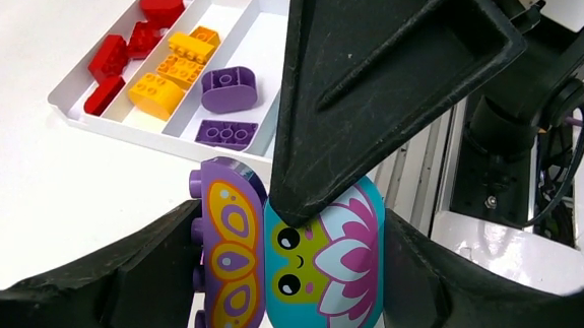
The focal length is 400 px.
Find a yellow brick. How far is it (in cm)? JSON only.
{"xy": [154, 93], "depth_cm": 44.2}
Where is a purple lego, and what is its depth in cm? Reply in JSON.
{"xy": [231, 86], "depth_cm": 43.5}
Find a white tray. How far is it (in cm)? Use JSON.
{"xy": [249, 17], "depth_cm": 54.6}
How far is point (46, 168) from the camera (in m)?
0.448
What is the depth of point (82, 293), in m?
0.068
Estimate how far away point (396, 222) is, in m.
0.122
